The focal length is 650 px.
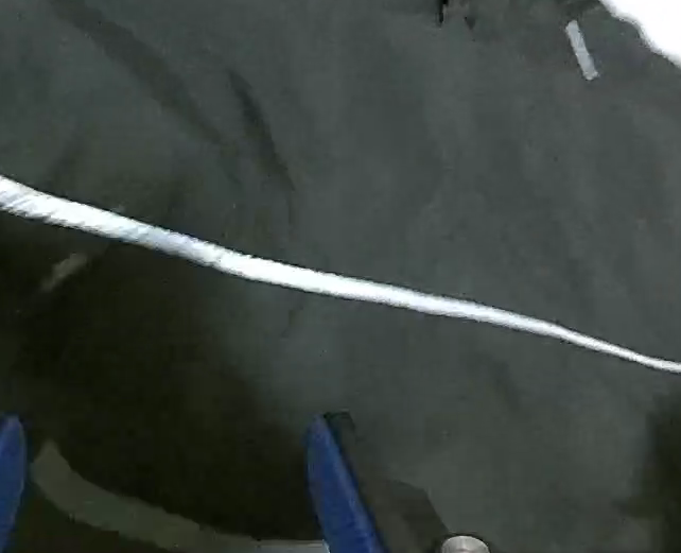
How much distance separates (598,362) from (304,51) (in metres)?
0.17

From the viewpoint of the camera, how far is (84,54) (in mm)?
188

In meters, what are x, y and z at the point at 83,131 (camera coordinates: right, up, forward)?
(-0.076, 0.044, 0.183)

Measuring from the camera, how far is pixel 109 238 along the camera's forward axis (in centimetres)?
17.9

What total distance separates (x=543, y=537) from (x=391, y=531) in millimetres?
158

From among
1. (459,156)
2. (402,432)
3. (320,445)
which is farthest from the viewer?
(459,156)

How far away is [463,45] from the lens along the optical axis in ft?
0.87

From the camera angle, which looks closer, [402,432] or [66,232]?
[66,232]

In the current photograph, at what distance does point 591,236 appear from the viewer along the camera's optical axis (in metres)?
0.27

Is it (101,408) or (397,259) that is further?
(397,259)

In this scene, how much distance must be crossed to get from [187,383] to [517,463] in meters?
0.12

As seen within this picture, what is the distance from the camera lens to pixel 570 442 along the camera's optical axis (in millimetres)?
235

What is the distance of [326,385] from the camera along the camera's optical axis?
0.20 metres

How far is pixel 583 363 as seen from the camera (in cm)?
24.8

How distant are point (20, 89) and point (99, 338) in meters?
0.08

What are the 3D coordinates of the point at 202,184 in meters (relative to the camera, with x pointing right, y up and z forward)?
(-0.042, 0.028, 0.196)

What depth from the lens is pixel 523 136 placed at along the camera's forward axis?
26.5 centimetres

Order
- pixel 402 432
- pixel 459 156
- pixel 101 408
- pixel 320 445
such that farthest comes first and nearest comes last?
pixel 459 156 → pixel 402 432 → pixel 101 408 → pixel 320 445

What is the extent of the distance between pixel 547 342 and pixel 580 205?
65 millimetres

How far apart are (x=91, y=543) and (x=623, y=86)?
0.32 m

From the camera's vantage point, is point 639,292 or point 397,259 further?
point 639,292

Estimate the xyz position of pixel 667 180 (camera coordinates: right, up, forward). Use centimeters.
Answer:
(17.3, 4.6, 30.8)

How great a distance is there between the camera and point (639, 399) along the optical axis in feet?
0.85
